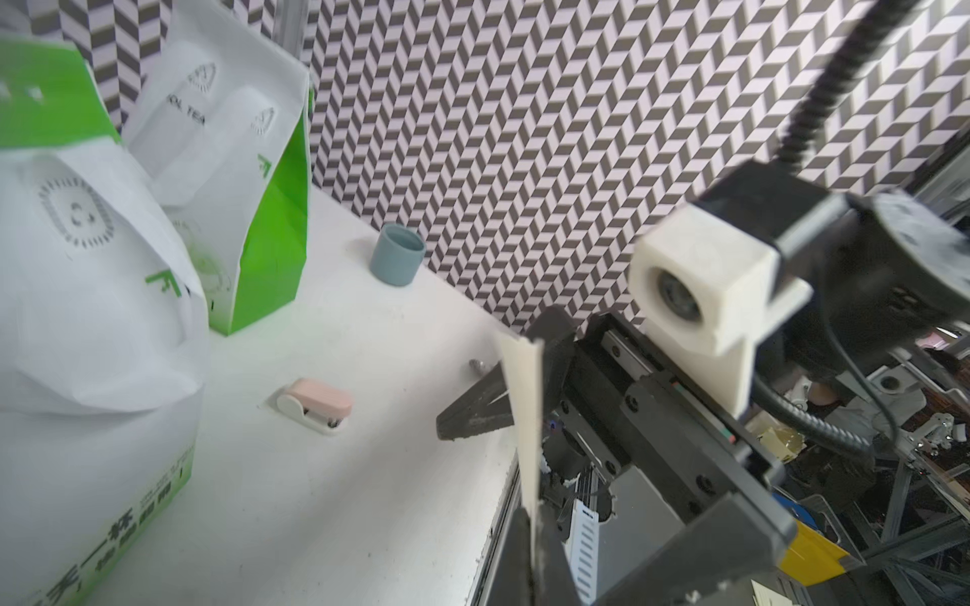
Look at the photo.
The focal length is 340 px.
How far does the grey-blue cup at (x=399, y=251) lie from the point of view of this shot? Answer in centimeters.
54.2 centimeters
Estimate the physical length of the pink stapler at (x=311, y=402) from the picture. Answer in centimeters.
6.6 centimeters
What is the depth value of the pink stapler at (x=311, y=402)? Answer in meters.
0.343 meters
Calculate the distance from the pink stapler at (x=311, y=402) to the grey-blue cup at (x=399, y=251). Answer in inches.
10.7 inches
